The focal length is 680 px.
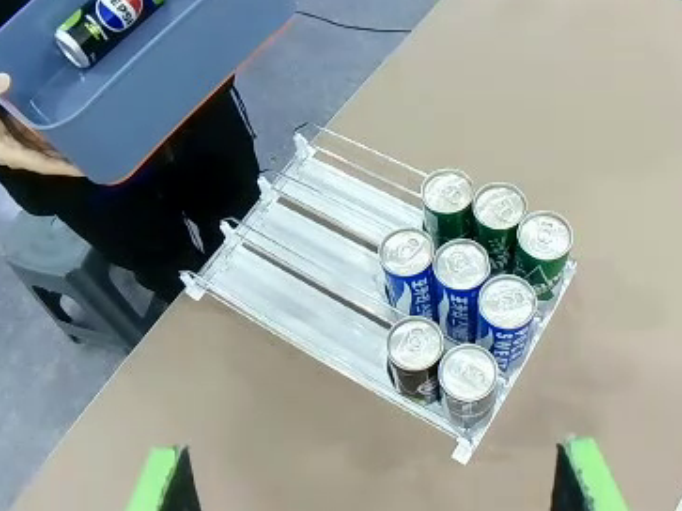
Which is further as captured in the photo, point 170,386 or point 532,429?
point 170,386

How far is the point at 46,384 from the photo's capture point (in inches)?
69.54

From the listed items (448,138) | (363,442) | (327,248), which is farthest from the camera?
(448,138)

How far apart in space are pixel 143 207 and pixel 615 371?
2.277 feet

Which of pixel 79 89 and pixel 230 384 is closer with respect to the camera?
pixel 79 89

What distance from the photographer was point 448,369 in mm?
572

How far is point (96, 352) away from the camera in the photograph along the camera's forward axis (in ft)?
5.89

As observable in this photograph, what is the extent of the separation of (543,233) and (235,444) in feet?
1.26

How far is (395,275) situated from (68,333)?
142.1 cm

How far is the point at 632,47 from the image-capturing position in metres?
0.87

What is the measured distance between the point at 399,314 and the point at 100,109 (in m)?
0.36

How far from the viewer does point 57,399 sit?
5.718 ft

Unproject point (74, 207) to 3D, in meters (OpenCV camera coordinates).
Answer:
(-0.379, -0.066, 0.907)

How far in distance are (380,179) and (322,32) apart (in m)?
1.61

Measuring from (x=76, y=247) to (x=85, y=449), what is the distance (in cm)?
82.2

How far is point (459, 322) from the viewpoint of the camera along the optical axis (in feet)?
2.10

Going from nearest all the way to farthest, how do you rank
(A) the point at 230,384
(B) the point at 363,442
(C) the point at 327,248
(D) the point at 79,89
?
(D) the point at 79,89 → (B) the point at 363,442 → (A) the point at 230,384 → (C) the point at 327,248

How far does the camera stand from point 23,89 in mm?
607

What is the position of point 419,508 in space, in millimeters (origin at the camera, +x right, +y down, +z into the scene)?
(76, 252, 638)

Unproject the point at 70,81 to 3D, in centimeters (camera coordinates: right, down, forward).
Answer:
(-27.3, -17.3, 62.8)

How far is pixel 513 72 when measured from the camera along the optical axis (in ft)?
2.87

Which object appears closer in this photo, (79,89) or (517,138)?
(79,89)

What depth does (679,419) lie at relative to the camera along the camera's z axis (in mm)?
630
